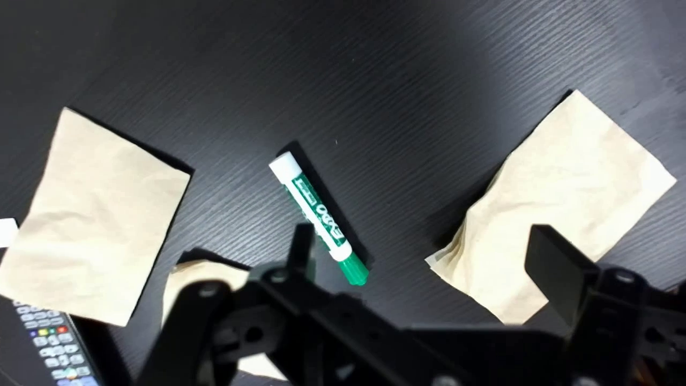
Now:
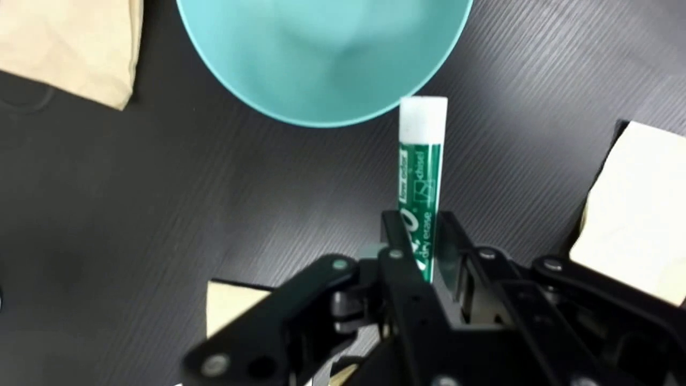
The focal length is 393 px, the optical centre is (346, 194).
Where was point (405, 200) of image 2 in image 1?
moved
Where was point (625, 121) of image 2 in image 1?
[570, 89]
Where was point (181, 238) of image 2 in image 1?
[46, 44]
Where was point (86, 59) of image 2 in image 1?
out of view
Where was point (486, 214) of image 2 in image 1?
[401, 142]
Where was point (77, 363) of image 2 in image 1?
out of view
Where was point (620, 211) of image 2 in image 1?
[532, 188]
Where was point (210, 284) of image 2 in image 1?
[66, 114]
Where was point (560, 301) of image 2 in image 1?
on the gripper
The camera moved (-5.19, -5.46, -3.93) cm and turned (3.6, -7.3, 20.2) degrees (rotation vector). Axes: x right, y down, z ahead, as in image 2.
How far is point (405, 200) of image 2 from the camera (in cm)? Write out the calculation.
Match in image 1: it moved, so can't triangulate
Depth by eye ~ 16.7 cm
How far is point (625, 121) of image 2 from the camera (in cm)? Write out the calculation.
Match in image 1: (570, 89)
Lens distortion: small
Without the rotation = (570, 89) rotated by (-3.6, 7.3, -20.2) degrees = (584, 24)
Disparity in y = 24 - 121 = -97 px
Pixels from centre = 24 - 194 = -170 px
Depth = (focal length * move down - pixels from centre * move ahead) / disparity = (393 * (-5.46) - (-170) * (-3.93)) / (-97) = (-2145.78 - 668.1) / (-97) = -2813.88 / (-97) = 29.0 cm
